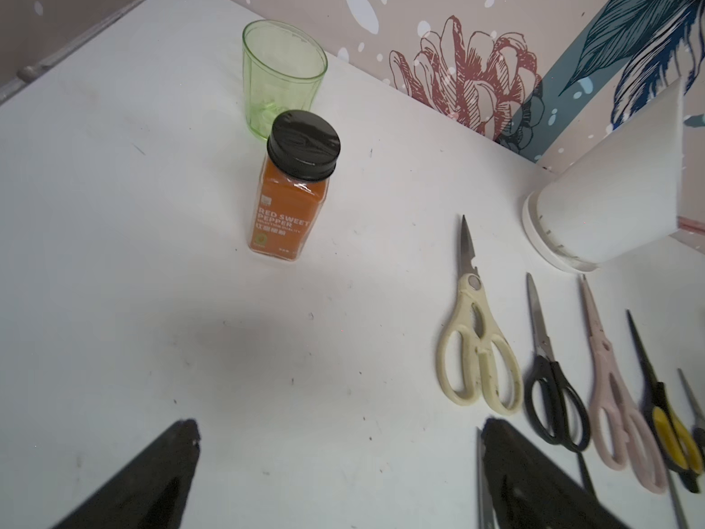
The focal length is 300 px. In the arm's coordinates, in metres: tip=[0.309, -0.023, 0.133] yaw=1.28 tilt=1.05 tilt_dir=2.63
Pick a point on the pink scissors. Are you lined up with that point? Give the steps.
Pink scissors: pixel (610, 397)
Going straight down, the gripper lands at: (274, 444)
Error right in the image ≈ 0.331 m
Error up in the image ≈ 0.039 m
Image right, in the arm's axes = (cos(yaw), sin(yaw)) = (cos(1.28), sin(1.28)) = (0.287, 0.958)
Image up, in the arm's axes = (-sin(yaw), cos(yaw)) = (-0.958, 0.287)
Move = error right × image right + error up × image up = 0.331 × (0.287, 0.958) + 0.039 × (-0.958, 0.287) = (0.058, 0.328) m
Goal = tip + move = (0.309, -0.023) + (0.058, 0.328) = (0.367, 0.305) m
Length of the move = √(0.058² + 0.328²) = 0.333 m
Lined up (within 0.02 m)? 0.333 ≥ 0.02, so no
